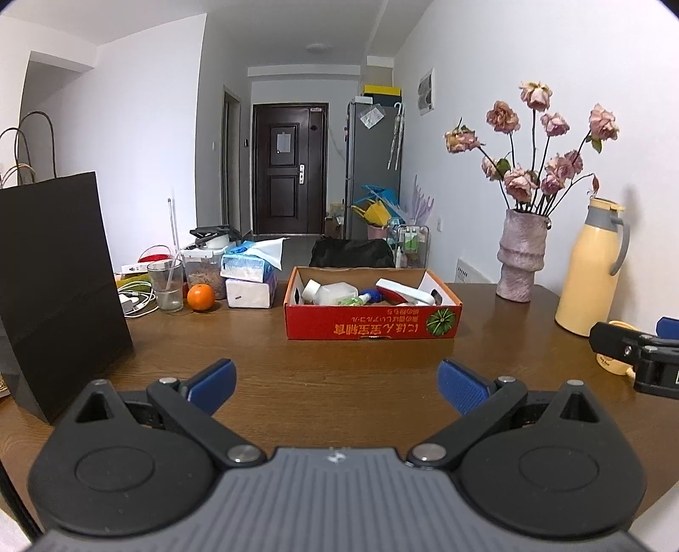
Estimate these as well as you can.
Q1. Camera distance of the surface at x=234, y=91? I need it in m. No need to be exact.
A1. 3.40m

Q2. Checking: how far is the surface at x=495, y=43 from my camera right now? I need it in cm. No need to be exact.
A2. 107cm

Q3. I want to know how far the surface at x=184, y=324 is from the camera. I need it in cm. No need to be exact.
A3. 60cm

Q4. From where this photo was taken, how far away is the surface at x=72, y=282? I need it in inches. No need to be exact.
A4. 14in

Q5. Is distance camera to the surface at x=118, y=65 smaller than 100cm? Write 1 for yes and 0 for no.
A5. 0

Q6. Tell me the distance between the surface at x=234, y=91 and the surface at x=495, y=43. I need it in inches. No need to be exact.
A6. 134in

